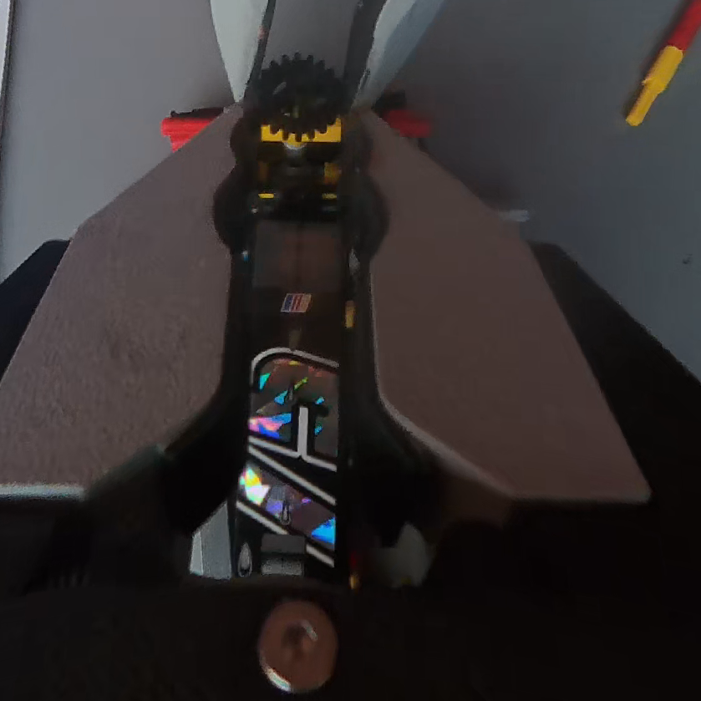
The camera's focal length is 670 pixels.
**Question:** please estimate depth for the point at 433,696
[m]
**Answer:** About 0.06 m.

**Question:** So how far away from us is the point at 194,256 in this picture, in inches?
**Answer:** About 4 in.

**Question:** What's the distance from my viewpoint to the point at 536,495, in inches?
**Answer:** About 3 in.

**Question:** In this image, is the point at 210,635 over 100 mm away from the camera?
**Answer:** No.

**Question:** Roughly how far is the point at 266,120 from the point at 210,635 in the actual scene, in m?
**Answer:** About 0.11 m.

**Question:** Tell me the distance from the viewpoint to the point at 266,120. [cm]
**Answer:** About 14 cm.

